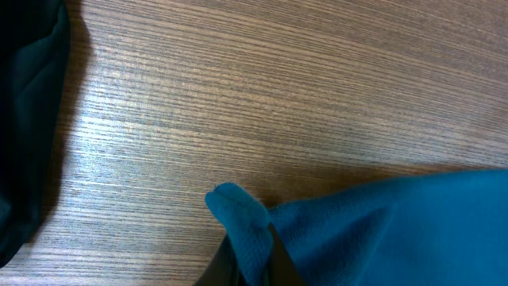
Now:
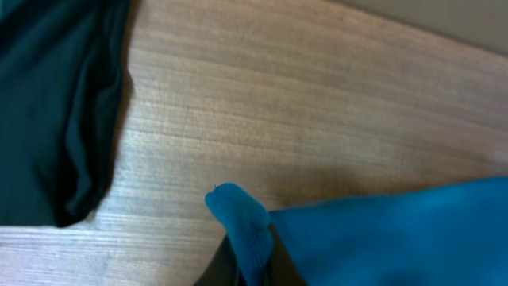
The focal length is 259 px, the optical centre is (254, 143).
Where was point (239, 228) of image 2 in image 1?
on the gripper
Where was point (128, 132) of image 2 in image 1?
[85, 120]
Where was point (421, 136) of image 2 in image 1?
out of view
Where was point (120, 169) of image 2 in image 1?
[72, 179]
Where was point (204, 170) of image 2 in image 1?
[202, 179]
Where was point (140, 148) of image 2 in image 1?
[105, 146]
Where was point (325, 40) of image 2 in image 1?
out of view
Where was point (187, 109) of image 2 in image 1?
[177, 84]
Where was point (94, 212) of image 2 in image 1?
[31, 245]
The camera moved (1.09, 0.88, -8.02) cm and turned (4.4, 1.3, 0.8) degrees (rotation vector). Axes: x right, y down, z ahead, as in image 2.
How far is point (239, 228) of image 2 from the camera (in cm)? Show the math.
In image 1: it moves with the camera, so can't triangulate
Estimated depth ≈ 8.0 cm
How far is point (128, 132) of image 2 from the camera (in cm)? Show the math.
In image 1: (85, 120)
Lens distortion: small
With the camera's turn undone = (85, 120) rotated by (-4.4, -1.3, -0.8) degrees = (77, 142)
Shift in x = 77 - 128 = -51 px
Pixels from centre = 77 - 254 = -177 px
Depth = (focal length × move right - pixels from centre × move ahead) / shift = (259 × 1.09 - (-177) × (-8.02)) / (-51) = (282.31 - 1419.54) / (-51) = -1137.23 / (-51) = 22.3 cm
